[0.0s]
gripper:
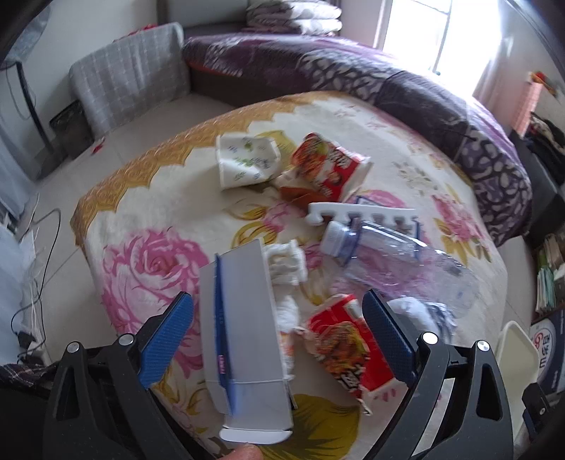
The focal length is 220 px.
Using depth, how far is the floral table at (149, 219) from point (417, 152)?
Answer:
Just about 47.7 centimeters.
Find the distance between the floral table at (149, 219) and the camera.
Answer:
The depth is 24.0 centimeters.
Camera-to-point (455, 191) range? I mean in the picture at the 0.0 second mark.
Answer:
About 30.2 centimeters from the camera.
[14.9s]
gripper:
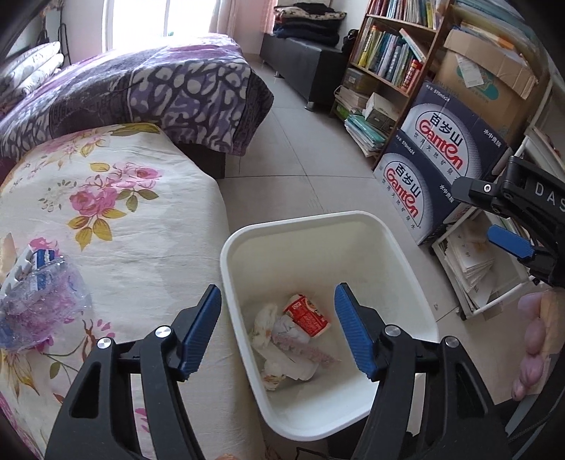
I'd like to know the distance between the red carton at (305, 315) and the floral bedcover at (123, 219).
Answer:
Looks like 35.4 centimeters.
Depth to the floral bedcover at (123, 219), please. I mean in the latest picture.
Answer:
Maybe 20.7 centimeters.
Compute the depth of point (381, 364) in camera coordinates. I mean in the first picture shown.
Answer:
Approximately 11.9 centimeters.
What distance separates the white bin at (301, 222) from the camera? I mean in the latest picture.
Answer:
25.0 centimeters, roughly.
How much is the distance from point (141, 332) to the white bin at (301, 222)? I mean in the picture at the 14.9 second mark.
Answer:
About 20.3 centimeters.
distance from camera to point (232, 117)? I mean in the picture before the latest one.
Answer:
38.3 centimeters from the camera.
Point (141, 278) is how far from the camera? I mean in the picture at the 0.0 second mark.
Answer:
Roughly 19.8 centimeters from the viewpoint.
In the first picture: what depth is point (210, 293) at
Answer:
About 17.5 centimeters.
